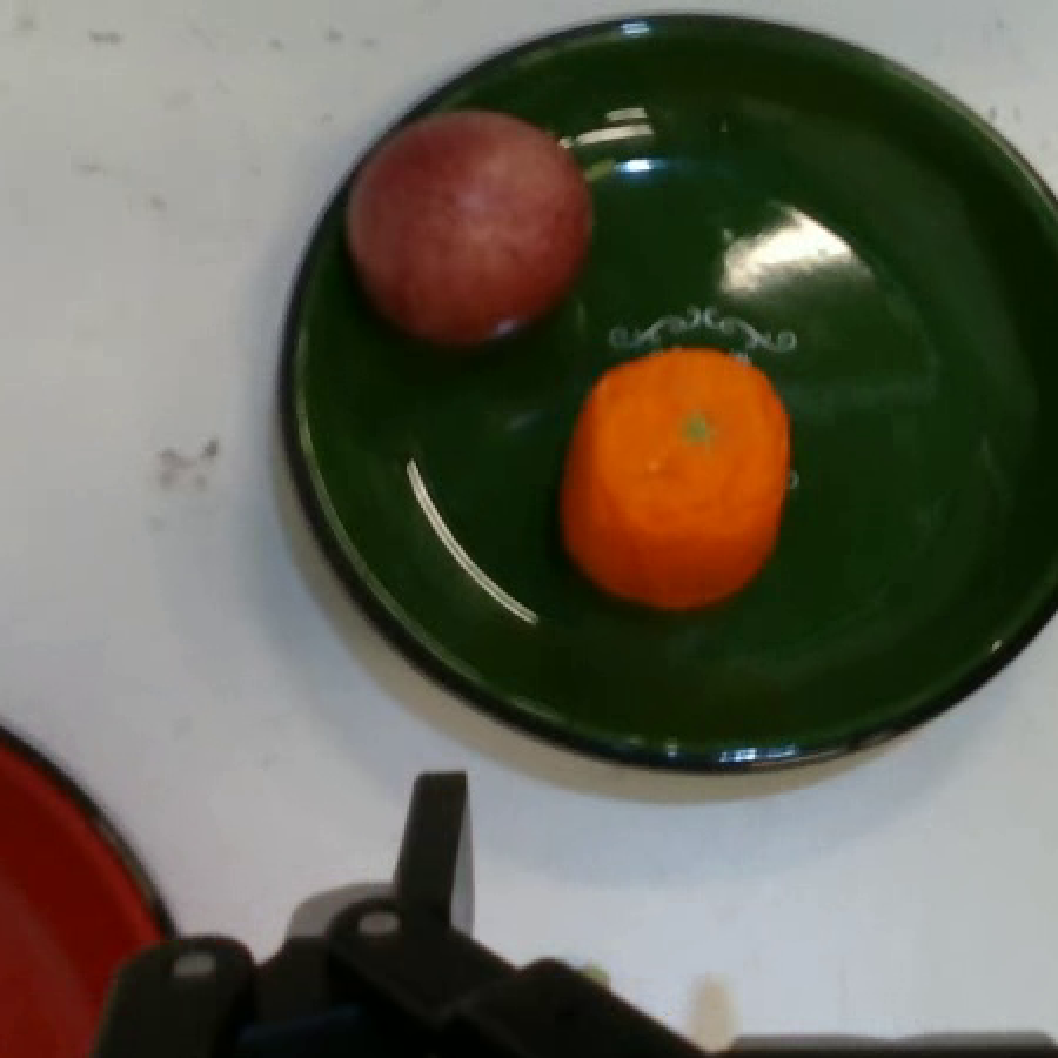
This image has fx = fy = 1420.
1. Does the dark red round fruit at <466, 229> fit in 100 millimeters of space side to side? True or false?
True.
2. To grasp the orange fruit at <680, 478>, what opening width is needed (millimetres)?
58 millimeters.
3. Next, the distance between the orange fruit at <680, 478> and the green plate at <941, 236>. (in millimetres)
135 millimeters.
